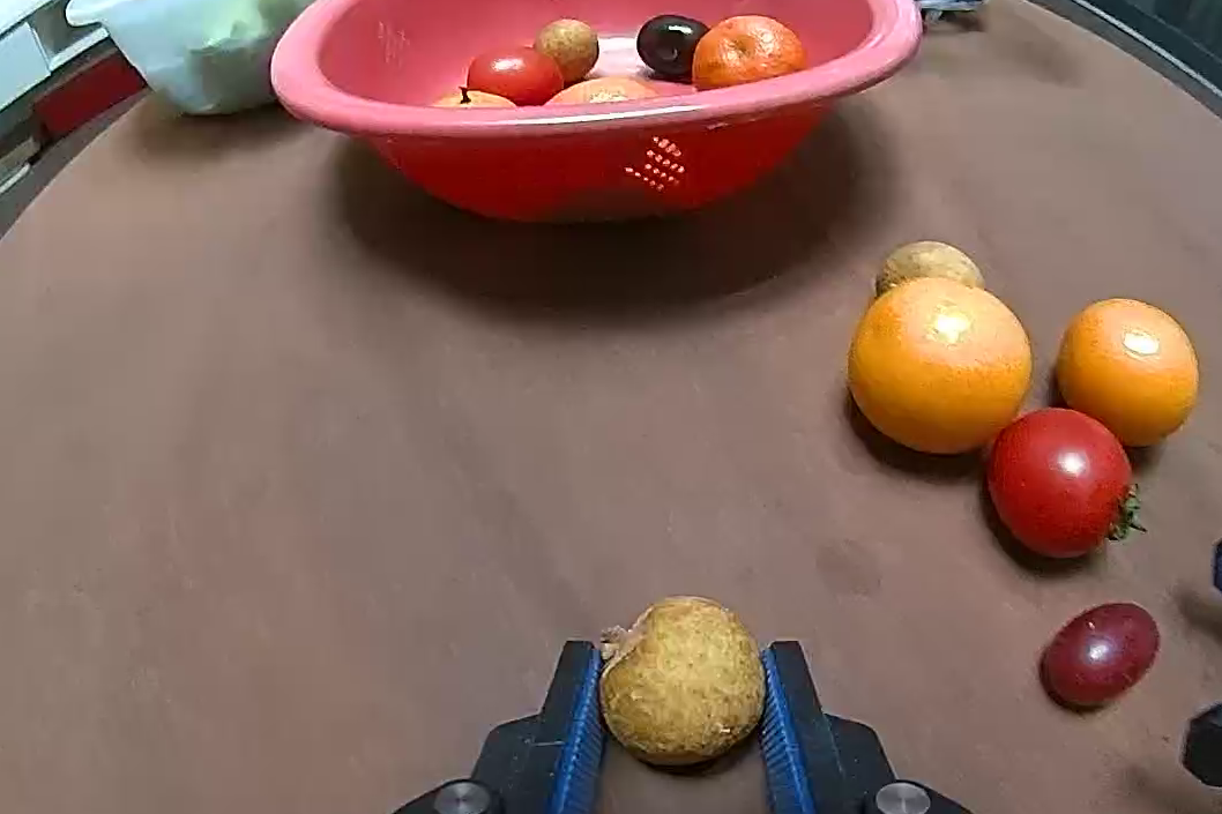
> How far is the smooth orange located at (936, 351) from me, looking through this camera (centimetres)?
The smooth orange located at (936, 351) is at a depth of 13.1 cm.
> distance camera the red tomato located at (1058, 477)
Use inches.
Looking through the camera, the red tomato located at (1058, 477) is about 5.0 in away.
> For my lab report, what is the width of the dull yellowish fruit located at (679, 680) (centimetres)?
In reality, the dull yellowish fruit located at (679, 680) is 2.6 cm wide.
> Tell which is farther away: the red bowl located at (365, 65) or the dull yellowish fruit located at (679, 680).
Of the red bowl located at (365, 65) and the dull yellowish fruit located at (679, 680), the more remote from the camera is the red bowl.
